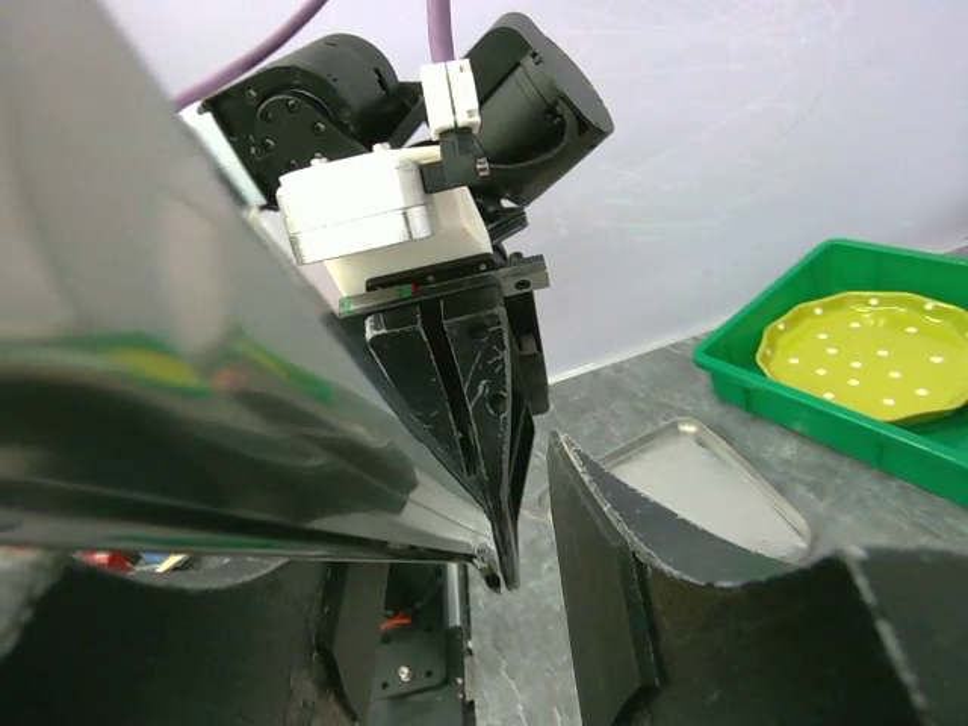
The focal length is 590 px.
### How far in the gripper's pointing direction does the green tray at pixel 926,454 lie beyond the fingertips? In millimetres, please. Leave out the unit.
144

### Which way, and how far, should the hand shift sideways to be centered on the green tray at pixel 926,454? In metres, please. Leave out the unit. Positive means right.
0.329

